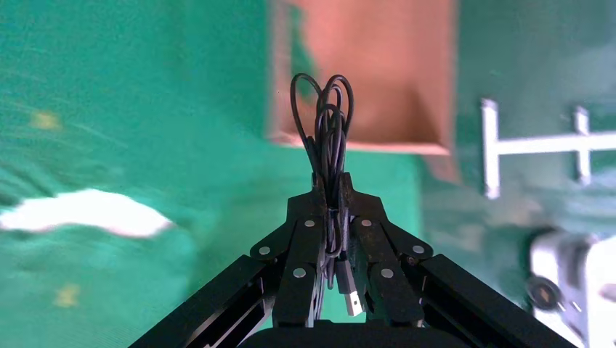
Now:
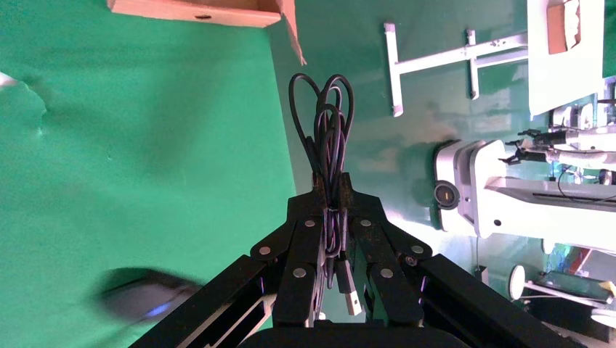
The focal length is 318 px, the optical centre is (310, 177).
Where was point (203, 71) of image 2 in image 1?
hidden
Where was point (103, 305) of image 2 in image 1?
out of view
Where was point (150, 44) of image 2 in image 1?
[302, 176]
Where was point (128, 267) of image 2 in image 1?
out of view
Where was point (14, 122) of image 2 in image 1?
[163, 268]
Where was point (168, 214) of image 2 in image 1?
out of view
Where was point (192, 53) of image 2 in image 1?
hidden
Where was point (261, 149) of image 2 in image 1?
hidden
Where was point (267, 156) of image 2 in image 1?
hidden
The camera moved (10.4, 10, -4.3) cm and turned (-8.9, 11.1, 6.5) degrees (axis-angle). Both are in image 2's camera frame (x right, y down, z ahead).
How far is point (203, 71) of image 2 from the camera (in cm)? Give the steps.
Match in image 1: hidden, so can't triangulate
Depth by eye ≈ 37.7 cm
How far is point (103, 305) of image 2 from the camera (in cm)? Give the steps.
Match in image 1: out of view, so can't triangulate
Depth by eye ≈ 32.5 cm
